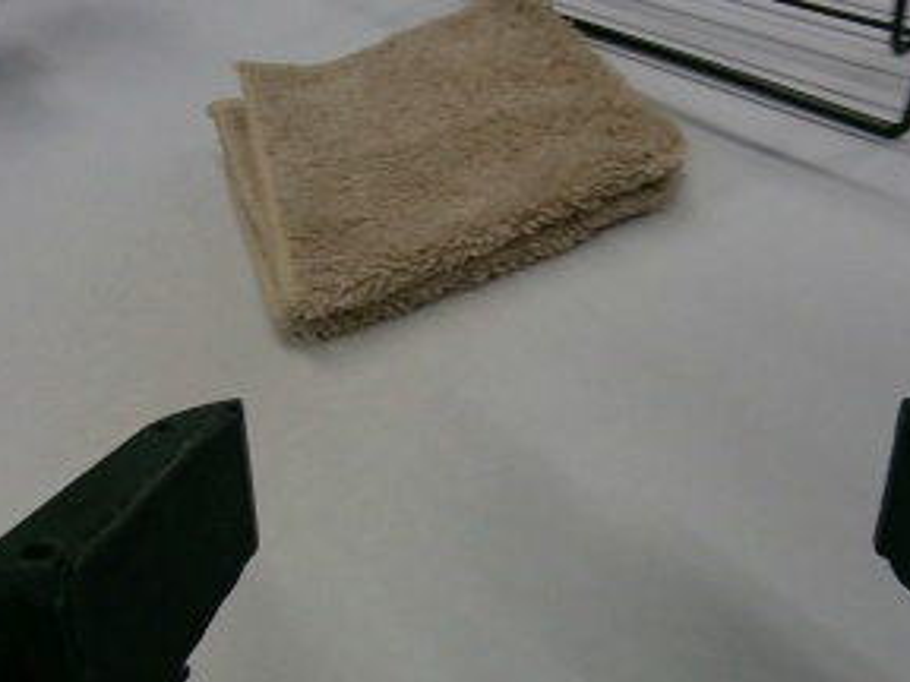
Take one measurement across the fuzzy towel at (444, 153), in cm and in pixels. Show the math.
Actual span ≈ 12.9 cm
Opposite edges: (241, 214), (635, 96)
Apparent span = √((635 − 241)² + (214 − 96)²) = 411 px
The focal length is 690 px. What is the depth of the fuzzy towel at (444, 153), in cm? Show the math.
Depth = focal length × actual span / apparent span = 690 × 12.9 / 411 = 21.7 cm
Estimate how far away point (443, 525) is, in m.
0.152
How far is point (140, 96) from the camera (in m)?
0.308
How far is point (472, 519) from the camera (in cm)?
15.2
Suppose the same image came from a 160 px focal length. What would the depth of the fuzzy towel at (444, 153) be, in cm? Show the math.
Depth = focal length × actual span / apparent span = 160 × 12.9 / 411 = 5.0 cm
